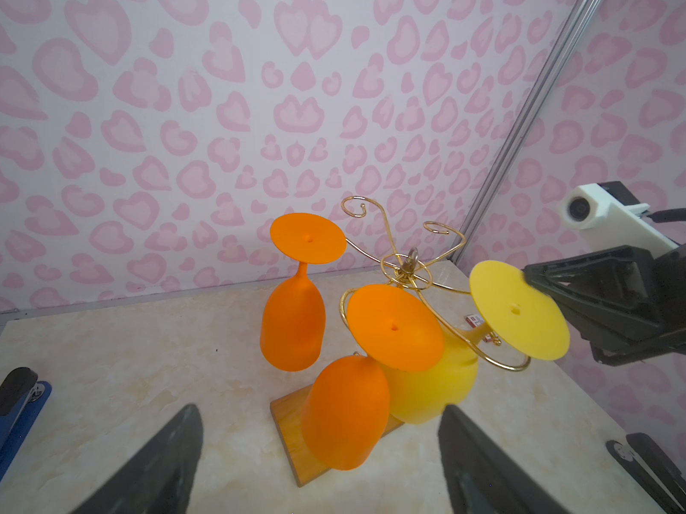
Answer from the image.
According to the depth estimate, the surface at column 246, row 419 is forty-six centimetres from the camera.
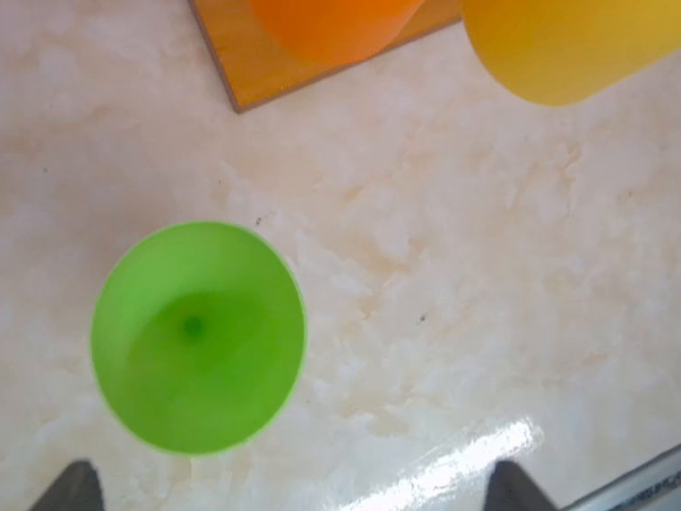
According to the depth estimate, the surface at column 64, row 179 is thirty-eight centimetres from the camera.
